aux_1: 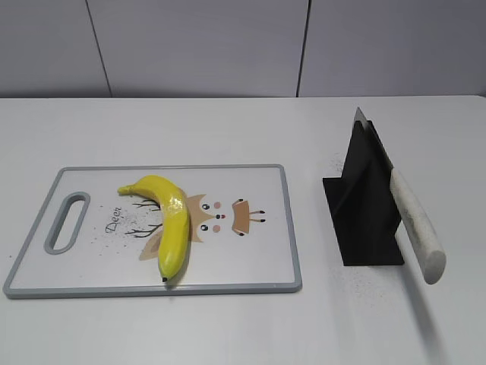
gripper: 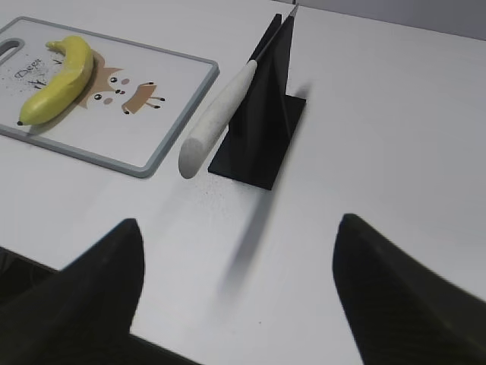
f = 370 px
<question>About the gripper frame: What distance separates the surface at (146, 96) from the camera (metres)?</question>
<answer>0.502m.</answer>
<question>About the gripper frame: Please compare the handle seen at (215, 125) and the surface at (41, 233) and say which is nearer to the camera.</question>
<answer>The handle seen at (215, 125).</answer>
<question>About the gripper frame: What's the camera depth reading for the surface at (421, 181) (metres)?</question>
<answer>0.423m.</answer>
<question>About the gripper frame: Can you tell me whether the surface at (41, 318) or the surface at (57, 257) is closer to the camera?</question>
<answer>The surface at (41, 318).</answer>
